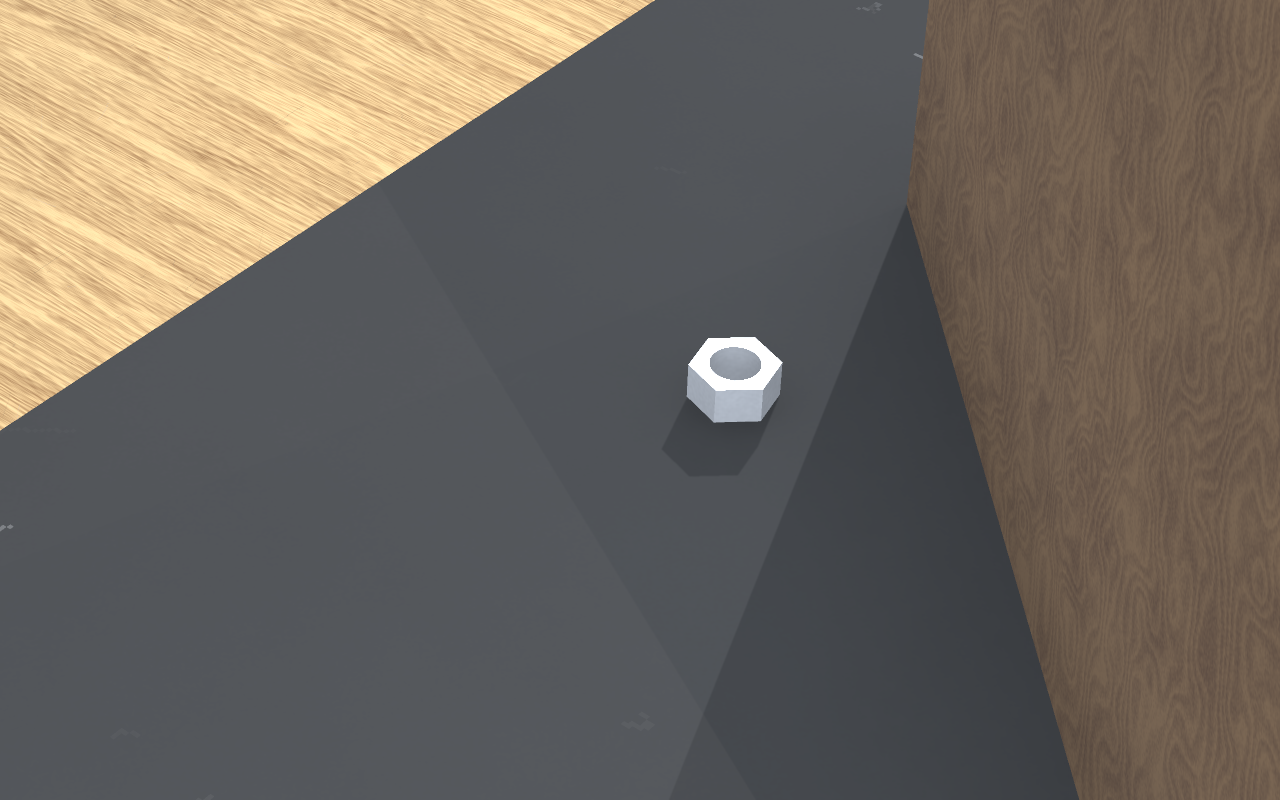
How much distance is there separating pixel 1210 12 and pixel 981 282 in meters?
0.12

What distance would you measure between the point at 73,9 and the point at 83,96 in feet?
0.37

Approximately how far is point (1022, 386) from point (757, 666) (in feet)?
0.18

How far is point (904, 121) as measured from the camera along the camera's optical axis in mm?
506

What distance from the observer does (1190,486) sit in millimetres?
325

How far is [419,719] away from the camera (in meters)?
0.39

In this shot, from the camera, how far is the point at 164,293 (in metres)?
1.79

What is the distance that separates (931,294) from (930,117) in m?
0.03

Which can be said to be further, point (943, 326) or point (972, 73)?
point (943, 326)

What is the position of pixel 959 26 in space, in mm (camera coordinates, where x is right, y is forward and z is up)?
(50, 438, 58)

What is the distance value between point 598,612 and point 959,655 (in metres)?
0.05

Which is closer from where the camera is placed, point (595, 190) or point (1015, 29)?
point (1015, 29)

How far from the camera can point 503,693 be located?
0.40m

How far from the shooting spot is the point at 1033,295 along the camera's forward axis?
39.7cm

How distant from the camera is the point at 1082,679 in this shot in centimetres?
37.9

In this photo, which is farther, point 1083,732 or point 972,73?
point 972,73

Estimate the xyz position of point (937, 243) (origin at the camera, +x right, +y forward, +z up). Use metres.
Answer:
(0.049, 0.462, 0.026)

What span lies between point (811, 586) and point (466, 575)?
51 millimetres

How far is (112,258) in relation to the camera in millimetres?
1812

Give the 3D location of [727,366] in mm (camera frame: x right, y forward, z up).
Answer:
(14, 447, 5)

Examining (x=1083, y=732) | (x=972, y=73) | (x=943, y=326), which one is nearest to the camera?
(x=1083, y=732)

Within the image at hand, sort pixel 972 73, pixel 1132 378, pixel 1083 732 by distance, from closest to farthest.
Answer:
pixel 1132 378 < pixel 1083 732 < pixel 972 73

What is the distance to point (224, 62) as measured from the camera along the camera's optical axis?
1987 millimetres
